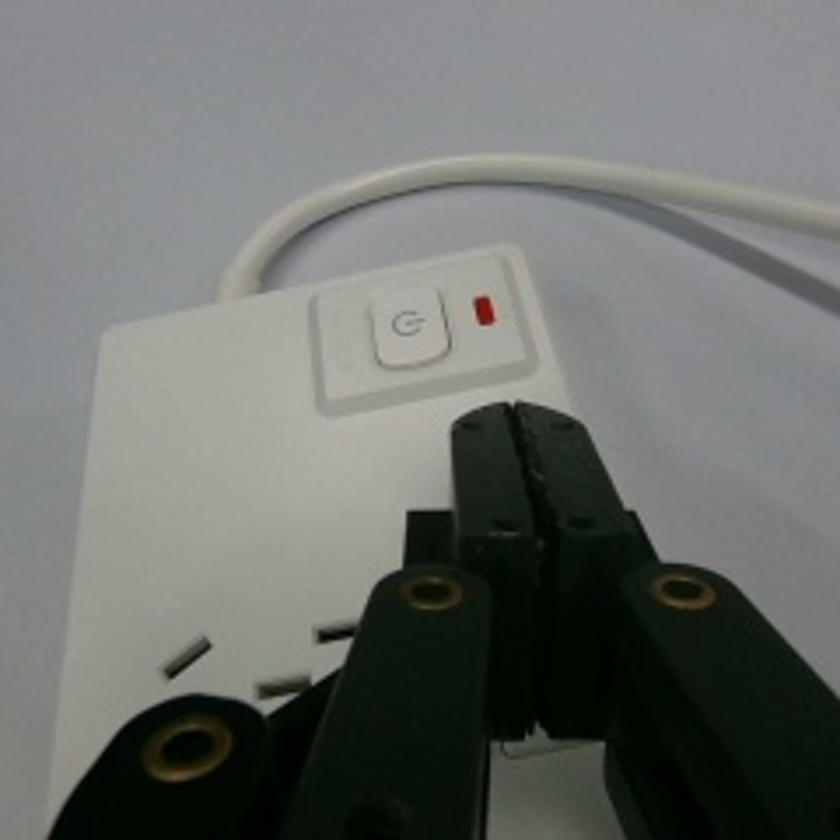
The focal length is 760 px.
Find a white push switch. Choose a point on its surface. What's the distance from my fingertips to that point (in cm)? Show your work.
Where the fingertips would meet: pixel (507, 464), depth ≈ 11.2 cm
White push switch: pixel (407, 323), depth ≈ 13.5 cm
Forward = object depth - fingertip depth = 13.5 - 11.2 = 2.3 cm
Right of the fingertips ≈ -1.6 cm
Down from the fingertips ≈ -2.3 cm
Straight-line distance = sqrt(forward^2 + right^2 + down^2) = sqrt(2.3^2 + (-1.6)^2 + (-2.3)^2) = 3.6 cm
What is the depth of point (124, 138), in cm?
22.3
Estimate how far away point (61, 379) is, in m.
0.17
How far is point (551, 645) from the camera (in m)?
0.08
